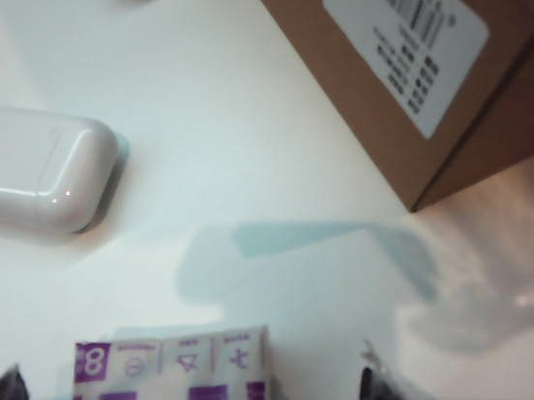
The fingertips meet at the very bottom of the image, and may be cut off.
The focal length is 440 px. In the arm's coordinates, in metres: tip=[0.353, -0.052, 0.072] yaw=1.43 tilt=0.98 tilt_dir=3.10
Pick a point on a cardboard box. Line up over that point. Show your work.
Cardboard box: at (399, 64)
Where the gripper would land: (199, 389)
Gap right in the picture ~ 0.053 m
Gap up in the picture ~ 0.079 m
Picture right, in the arm's axes = (cos(yaw), sin(yaw)) = (cos(1.43), sin(1.43)) = (0.140, 0.990)
Picture up, in the arm's axes = (-sin(yaw), cos(yaw)) = (-0.990, 0.140)
Move = gap right * picture right + gap up * picture up = 0.053 * (0.140, 0.990) + 0.079 * (-0.990, 0.140) = (-0.071, 0.064) m
Goal = tip + move = (0.353, -0.052) + (-0.071, 0.064) = (0.282, 0.012) m
Distance to move = sqrt((-0.071)**2 + 0.064**2) = 0.096 m
Lined up before moving (within 0.02 m)? 0.096 >= 0.02, so no
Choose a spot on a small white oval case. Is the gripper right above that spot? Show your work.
Small white oval case: at (32, 170)
Where the gripper would land: (199, 389)
Gap right in the picture ~ -0.061 m
Gap up in the picture ~ 0.066 m
Picture right, in the arm's axes = (cos(yaw), sin(yaw)) = (cos(1.43), sin(1.43)) = (0.140, 0.990)
Picture up, in the arm's axes = (-sin(yaw), cos(yaw)) = (-0.990, 0.140)
Move = gap right * picture right + gap up * picture up = -0.061 * (0.140, 0.990) + 0.066 * (-0.990, 0.140) = (-0.074, -0.051) m
Goal = tip + move = (0.353, -0.052) + (-0.074, -0.051) = (0.279, -0.103) m
Distance to move = sqrt((-0.074)**2 + (-0.051)**2) = 0.090 m
Lined up (within 0.02 m)? 0.090 >= 0.02, so no
